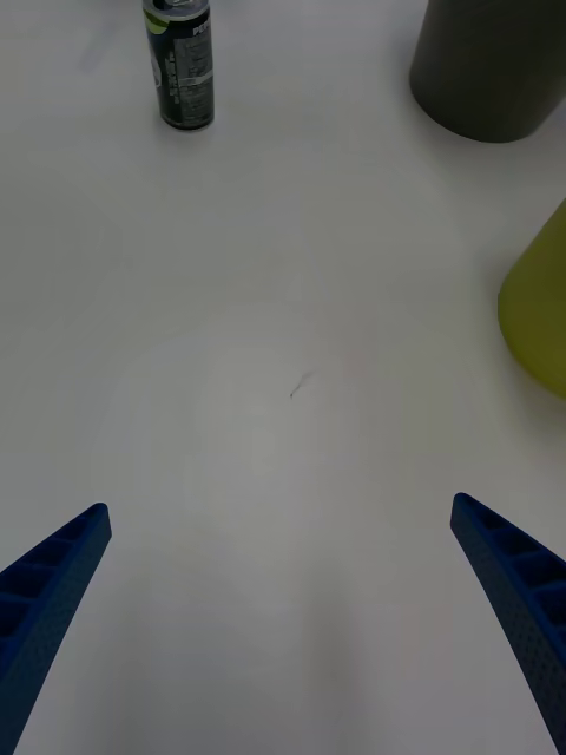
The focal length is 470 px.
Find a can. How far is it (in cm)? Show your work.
Pixel: (181, 60)
Endpoints: (153, 66), (213, 63)
Span in pixels = sqrt((213 - 153)^2 + (66 - 63)^2) = 60 px
Real span ≈ 4.9 cm
Depth = focal length * real span / span in pixels = 470 * 4.9 / 60 = 38.4 cm
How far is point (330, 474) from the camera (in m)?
0.32
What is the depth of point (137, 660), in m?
0.27
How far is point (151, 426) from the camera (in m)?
0.32
